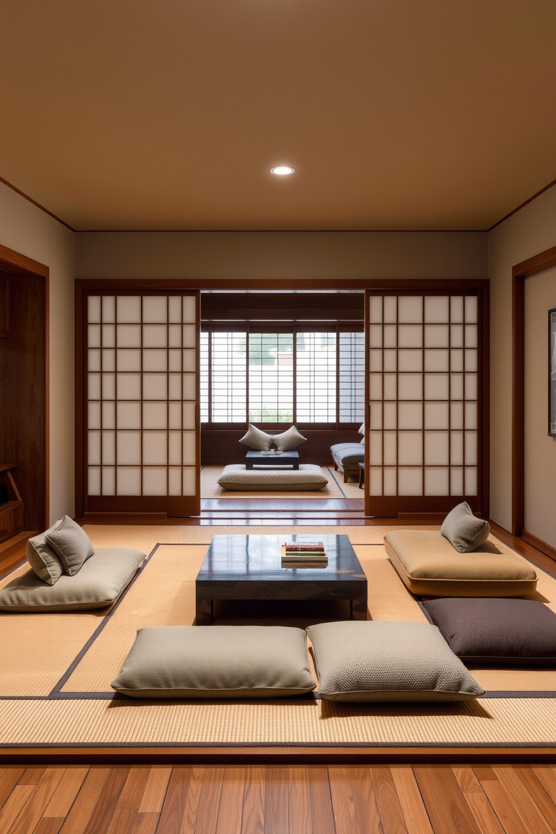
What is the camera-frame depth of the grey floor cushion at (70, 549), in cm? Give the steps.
Opposite edges: (53, 526), (80, 568)
True size across the view ≈ 30.3 cm
Apparent size = √((80 - 53)² + (568 - 526)²) = 50 px
Focal length ≈ 570 px
Distance from the camera = focal length × true size / apparent size = 570 × 30.3 / 50 = 345.4 cm
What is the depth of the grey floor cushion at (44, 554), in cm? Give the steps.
Opposite edges: (52, 525), (53, 584)
True size across the view ≈ 34.8 cm
Apparent size = √((53 - 52)² + (584 - 525)²) = 59 px
Distance from the camera = focal length × true size / apparent size = 570 × 34.8 / 59 = 336.2 cm
